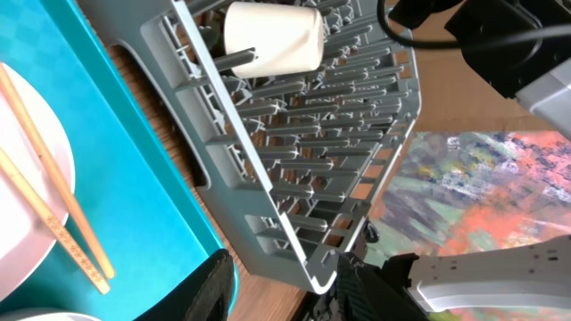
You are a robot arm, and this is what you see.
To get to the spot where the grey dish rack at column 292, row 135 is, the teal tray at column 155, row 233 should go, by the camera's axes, 134 mm to the right, 102 mm up and 85 mm forward.
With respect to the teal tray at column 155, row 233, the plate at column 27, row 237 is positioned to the left in the frame.
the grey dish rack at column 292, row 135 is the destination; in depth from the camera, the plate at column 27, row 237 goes farther
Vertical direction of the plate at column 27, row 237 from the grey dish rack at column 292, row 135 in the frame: down
